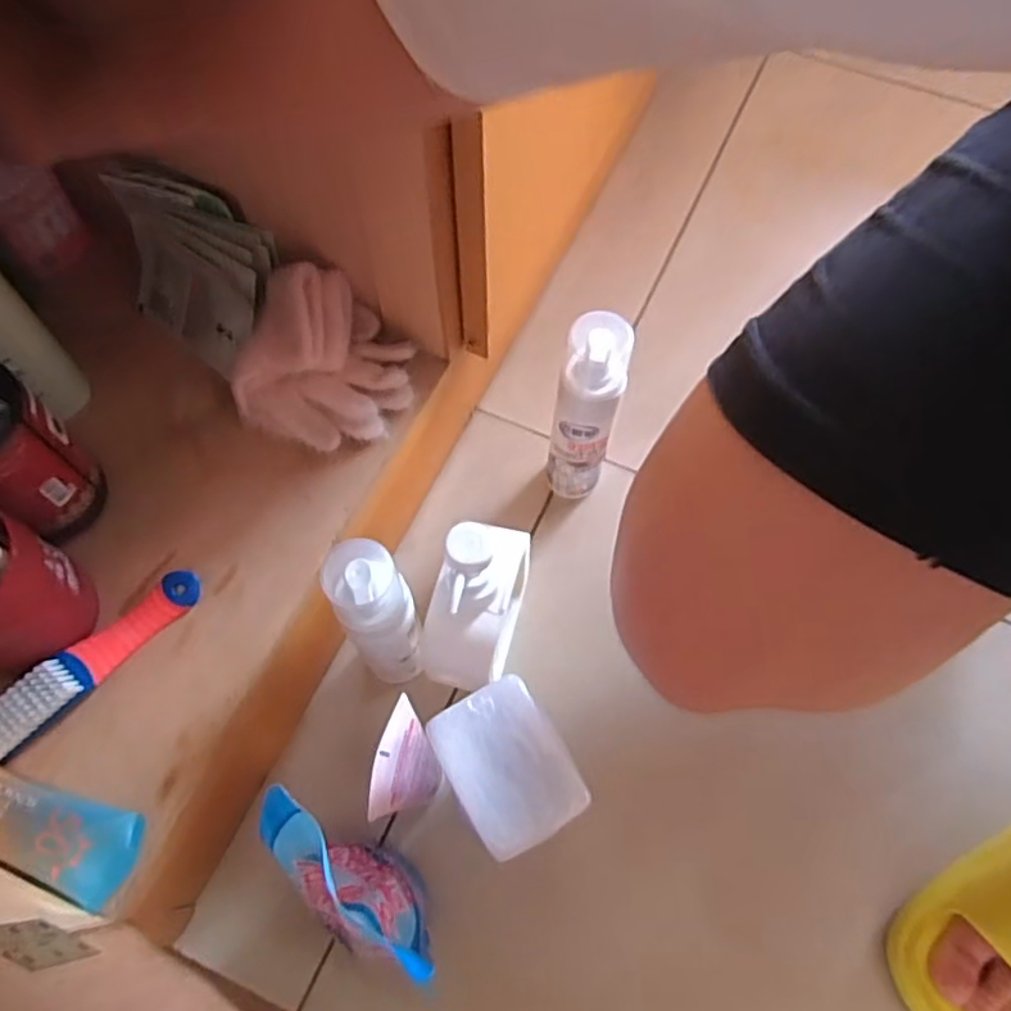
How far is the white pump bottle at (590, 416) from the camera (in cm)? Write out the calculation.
Edge pixels: (609, 310), (567, 499)
Actual span: about 14.7 cm
Apparent span = sqrt((609 - 567)^2 + (499 - 310)^2) = 194 px
Focal length: about 730 px
Depth = focal length * actual span / apparent span = 730 * 14.7 / 194 = 55.3 cm
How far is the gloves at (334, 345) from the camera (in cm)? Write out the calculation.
Edge pixels: (251, 333), (413, 401)
Actual span: about 12.2 cm
Apparent span = sqrt((413 - 251)^2 + (401 - 333)^2) = 176 px
Depth = focal length * actual span / apparent span = 730 * 12.2 / 176 = 50.6 cm
